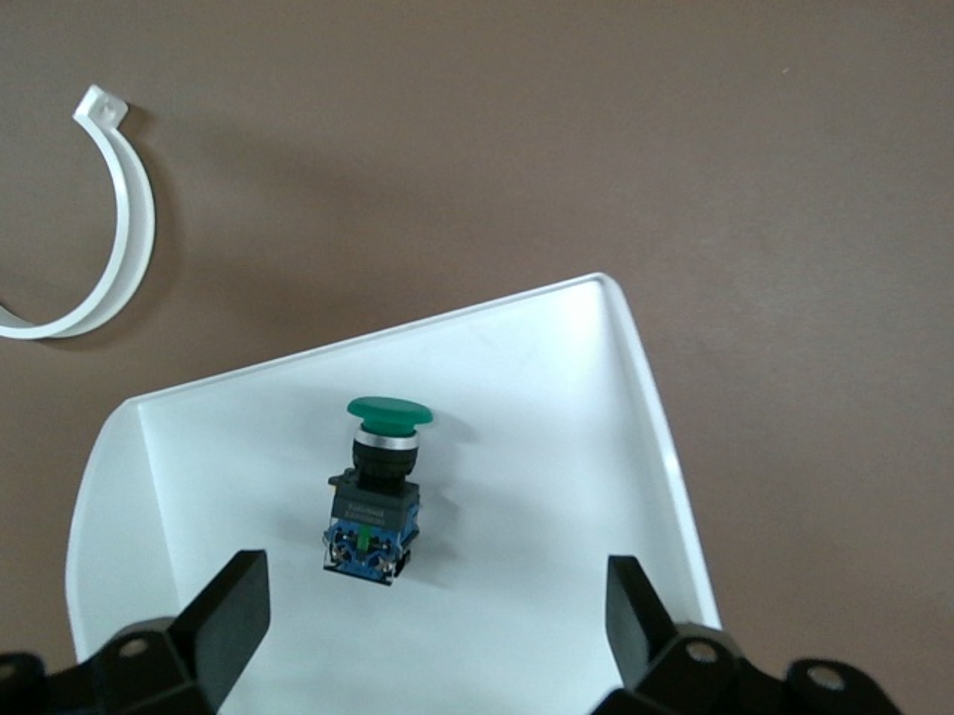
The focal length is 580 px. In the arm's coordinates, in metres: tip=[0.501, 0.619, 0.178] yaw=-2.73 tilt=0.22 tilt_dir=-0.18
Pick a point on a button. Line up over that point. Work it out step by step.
Button: pixel (380, 477)
Going straight down, the gripper lands at: (500, 483)
Gap right in the picture ≈ -0.052 m
Gap up in the picture ≈ 0.006 m
Picture right, in the arm's axes = (cos(yaw), sin(yaw)) = (cos(-2.73), sin(-2.73)) = (-0.916, -0.400)
Picture up, in the arm's axes = (-sin(yaw), cos(yaw)) = (0.400, -0.916)
Move = gap right * picture right + gap up * picture up = -0.052 * (-0.916, -0.400) + 0.006 * (0.400, -0.916) = (0.050, 0.015) m
Target = tip + move = (0.501, 0.619) + (0.050, 0.015) = (0.551, 0.634) m
Length of the move = sqrt(0.050^2 + 0.015^2) = 0.052 m
Lined up already (within 0.02 m)? 0.052 >= 0.02, so no
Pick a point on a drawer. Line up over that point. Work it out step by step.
Drawer: pixel (552, 404)
Going straight down, the gripper lands at: (500, 483)
Gap right in the picture ≈ 0.025 m
Gap up in the picture ≈ 0.038 m
Picture right, in the arm's axes = (cos(yaw), sin(yaw)) = (cos(-2.73), sin(-2.73)) = (-0.916, -0.400)
Picture up, in the arm's axes = (-sin(yaw), cos(yaw)) = (0.400, -0.916)
Move = gap right * picture right + gap up * picture up = 0.025 * (-0.916, -0.400) + 0.038 * (0.400, -0.916) = (-0.008, -0.045) m
Target = tip + move = (0.501, 0.619) + (-0.008, -0.045) = (0.493, 0.574) m
Length of the move = sqrt((-0.008)^2 + (-0.045)^2) = 0.046 m
Lined up already (within 0.02 m)? 0.046 >= 0.02, so no
